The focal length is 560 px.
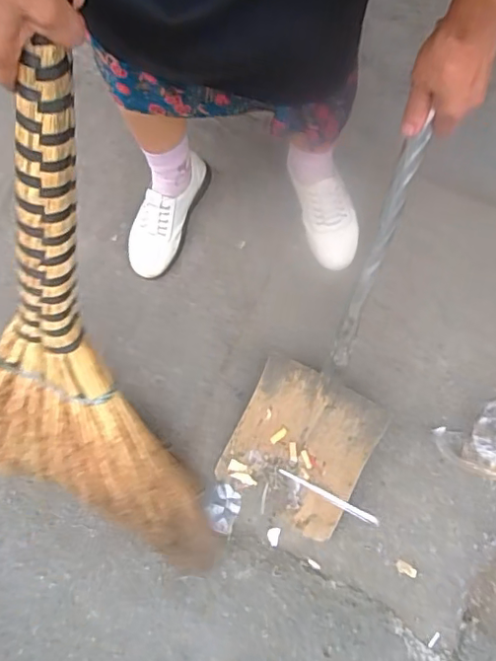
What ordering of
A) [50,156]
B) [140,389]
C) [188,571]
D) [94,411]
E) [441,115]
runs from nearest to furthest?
[50,156]
[441,115]
[94,411]
[188,571]
[140,389]

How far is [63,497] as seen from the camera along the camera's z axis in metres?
0.857

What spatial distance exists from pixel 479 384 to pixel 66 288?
653 millimetres

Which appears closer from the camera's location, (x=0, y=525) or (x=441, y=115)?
(x=441, y=115)

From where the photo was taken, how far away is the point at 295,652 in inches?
30.51

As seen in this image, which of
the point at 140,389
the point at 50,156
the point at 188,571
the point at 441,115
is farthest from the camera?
the point at 140,389

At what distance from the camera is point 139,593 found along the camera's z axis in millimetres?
803

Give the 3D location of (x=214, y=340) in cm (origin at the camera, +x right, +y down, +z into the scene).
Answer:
(-5.7, 1.9, 96.7)

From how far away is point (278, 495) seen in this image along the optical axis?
86.4cm

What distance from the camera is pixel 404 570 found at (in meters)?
0.820

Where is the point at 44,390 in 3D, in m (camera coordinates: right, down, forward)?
(-0.249, 0.074, 0.689)

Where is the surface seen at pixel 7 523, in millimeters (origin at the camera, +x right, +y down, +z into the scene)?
(-366, 294, 842)

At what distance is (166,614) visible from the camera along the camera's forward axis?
79.2 centimetres

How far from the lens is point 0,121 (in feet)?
3.511

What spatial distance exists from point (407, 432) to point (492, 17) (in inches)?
23.32

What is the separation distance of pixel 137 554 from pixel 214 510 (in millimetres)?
132

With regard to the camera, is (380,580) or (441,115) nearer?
(441,115)

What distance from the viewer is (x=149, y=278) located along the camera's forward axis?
3.267 ft

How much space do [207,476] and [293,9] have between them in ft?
2.107

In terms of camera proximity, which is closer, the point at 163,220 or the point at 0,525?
the point at 0,525

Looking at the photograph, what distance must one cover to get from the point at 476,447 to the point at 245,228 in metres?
0.524

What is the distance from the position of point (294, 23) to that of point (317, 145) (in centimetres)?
22.8

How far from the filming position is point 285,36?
0.506 m
